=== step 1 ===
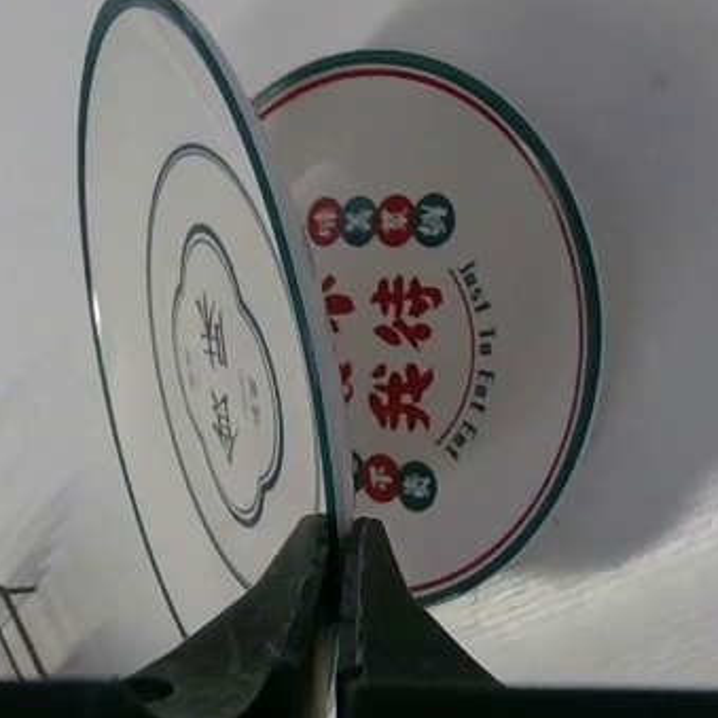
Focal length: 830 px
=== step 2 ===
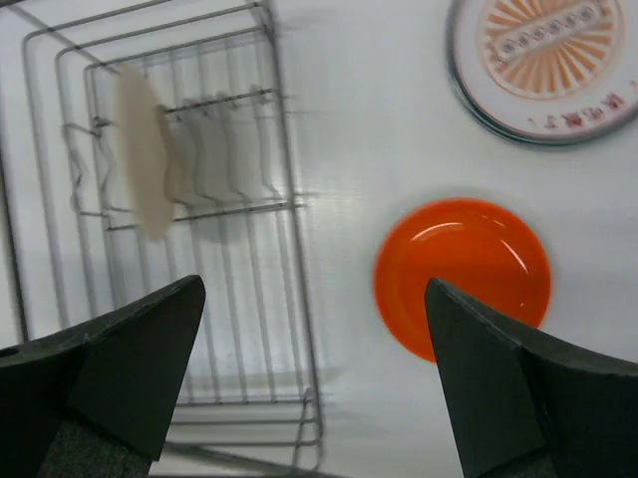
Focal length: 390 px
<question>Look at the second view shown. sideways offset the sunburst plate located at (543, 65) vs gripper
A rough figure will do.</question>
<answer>Maybe 19 cm to the right.</answer>
